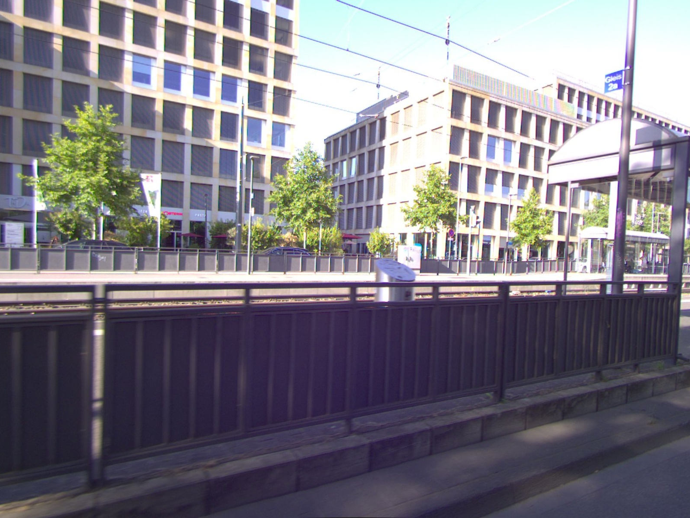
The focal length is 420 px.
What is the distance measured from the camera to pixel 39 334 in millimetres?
4721

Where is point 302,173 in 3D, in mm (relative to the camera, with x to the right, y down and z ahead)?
(-2925, -5654, 29496)

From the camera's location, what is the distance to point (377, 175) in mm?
57027

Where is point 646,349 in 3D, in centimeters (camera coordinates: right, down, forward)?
(342, 99, 470)

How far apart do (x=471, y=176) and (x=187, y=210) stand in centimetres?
3090

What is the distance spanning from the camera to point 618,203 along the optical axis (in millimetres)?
4494

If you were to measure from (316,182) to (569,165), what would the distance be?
2520 centimetres

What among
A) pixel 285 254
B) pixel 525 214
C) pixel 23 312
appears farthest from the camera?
pixel 525 214

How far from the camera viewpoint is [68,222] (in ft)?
99.1

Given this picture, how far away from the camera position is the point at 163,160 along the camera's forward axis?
1679 inches

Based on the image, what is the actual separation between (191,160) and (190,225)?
25.5 feet

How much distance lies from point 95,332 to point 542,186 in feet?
187

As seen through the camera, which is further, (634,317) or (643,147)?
(643,147)

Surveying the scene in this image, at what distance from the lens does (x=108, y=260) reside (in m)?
15.3

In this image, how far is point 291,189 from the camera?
30547 mm

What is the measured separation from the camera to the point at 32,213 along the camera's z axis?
3145 centimetres

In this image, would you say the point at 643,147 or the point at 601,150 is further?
the point at 601,150

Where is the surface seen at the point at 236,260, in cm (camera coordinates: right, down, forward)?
(-439, 5, 1747)

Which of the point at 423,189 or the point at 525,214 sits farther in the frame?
the point at 525,214

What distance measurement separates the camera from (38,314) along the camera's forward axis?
28.1ft

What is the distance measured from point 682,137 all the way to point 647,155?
38 cm

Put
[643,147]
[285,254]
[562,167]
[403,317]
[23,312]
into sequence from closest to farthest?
[403,317] < [643,147] < [562,167] < [23,312] < [285,254]

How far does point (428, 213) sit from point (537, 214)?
15.1m
